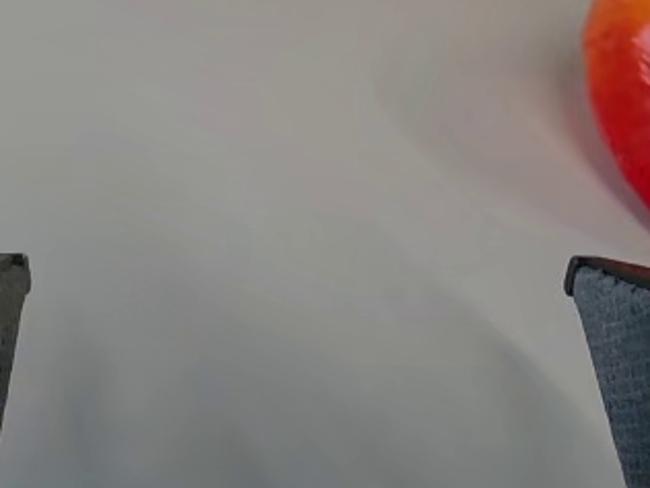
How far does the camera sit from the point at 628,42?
176 millimetres

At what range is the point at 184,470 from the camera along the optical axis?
0.129 metres

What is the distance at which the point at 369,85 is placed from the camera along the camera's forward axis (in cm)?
21.0

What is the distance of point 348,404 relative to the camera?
141 mm

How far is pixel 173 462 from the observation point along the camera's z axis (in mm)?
129

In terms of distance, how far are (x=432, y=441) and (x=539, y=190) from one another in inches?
2.86

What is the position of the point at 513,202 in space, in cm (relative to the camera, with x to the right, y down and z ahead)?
(4.0, -0.9, 18.3)

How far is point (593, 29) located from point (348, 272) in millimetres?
79

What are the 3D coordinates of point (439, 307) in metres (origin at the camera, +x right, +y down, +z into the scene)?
(0.021, 0.012, 0.159)

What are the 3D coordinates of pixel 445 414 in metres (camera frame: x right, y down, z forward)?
(0.020, 0.029, 0.141)

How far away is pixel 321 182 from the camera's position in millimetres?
182

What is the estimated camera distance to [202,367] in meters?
0.143

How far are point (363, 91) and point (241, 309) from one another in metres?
0.079

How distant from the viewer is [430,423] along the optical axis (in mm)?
139

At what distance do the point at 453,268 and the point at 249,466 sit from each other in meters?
0.061

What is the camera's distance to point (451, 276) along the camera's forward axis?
16.5cm
